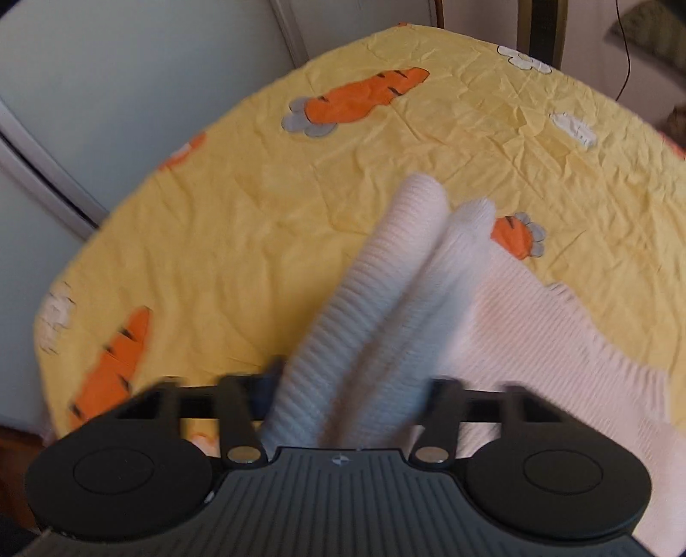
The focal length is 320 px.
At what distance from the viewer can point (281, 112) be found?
1.218ft

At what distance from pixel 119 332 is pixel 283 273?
0.195 metres

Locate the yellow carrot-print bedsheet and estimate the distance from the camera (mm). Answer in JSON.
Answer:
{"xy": [240, 214], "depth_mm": 305}

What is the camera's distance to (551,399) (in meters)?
0.170

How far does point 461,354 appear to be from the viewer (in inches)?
7.86

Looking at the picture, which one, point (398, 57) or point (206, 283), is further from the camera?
point (398, 57)

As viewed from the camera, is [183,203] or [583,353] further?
[183,203]

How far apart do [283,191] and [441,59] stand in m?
0.343

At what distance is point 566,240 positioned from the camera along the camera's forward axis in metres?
0.228

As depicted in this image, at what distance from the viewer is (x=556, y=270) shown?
21.9 cm

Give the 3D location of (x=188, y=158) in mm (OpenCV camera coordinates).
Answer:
(-205, -177, 375)

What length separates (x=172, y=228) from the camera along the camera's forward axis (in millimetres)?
322

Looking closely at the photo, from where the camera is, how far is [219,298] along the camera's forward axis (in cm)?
26.8

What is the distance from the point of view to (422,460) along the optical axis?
5.6cm

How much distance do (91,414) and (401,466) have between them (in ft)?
1.140

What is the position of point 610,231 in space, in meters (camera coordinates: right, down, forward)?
(0.258, -0.055, 0.220)

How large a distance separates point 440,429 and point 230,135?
0.425 meters

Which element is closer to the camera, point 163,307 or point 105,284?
point 163,307
